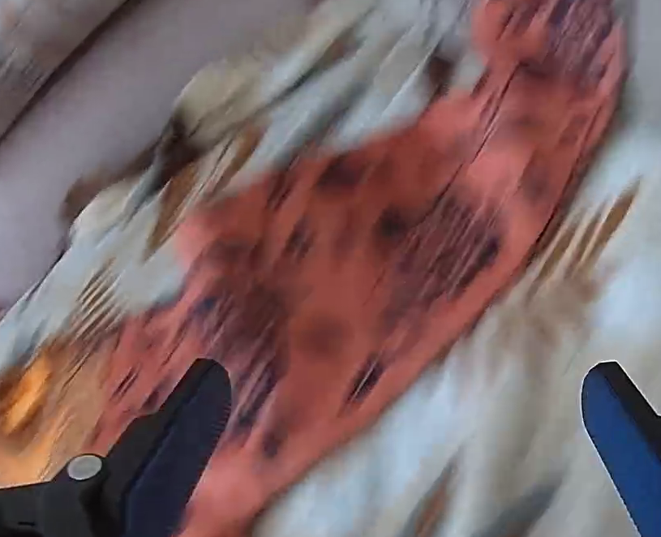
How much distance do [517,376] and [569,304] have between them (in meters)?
0.040

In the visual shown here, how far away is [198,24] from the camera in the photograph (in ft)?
1.628

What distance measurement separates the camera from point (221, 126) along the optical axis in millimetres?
486

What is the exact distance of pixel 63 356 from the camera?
39.0 centimetres

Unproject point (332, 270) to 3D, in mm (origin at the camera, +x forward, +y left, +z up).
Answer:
(258, -1, -1)

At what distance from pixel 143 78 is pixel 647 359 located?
0.548 metres

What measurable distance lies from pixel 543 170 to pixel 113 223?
0.446m

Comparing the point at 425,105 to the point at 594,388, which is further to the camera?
the point at 425,105

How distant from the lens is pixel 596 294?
194mm

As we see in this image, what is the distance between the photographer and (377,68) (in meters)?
0.393

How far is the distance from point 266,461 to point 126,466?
16.3 cm

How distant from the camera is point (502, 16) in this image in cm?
26.0

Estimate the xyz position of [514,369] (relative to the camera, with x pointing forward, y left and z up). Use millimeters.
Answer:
(197, -76, -44)

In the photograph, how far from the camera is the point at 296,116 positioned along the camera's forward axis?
424mm

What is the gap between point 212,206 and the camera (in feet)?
0.858

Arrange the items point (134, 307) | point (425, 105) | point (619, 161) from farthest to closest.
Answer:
point (134, 307), point (425, 105), point (619, 161)

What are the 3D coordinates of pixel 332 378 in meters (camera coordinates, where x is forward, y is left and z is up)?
(0.234, 0.000, -0.052)

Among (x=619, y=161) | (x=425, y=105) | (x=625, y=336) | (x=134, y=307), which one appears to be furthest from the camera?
(x=134, y=307)

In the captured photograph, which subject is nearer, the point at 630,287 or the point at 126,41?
the point at 630,287

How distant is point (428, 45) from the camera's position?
37.1 centimetres

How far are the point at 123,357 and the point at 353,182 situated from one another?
8.38 inches

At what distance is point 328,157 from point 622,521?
0.231 meters

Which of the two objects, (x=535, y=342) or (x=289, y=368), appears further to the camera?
(x=289, y=368)
